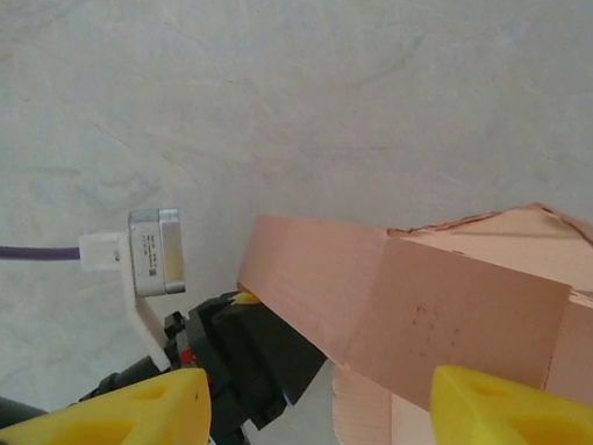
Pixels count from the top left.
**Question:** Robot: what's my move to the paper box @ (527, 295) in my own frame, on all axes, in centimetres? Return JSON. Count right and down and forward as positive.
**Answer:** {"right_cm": 4.1, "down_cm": -2.0, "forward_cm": 0.6}

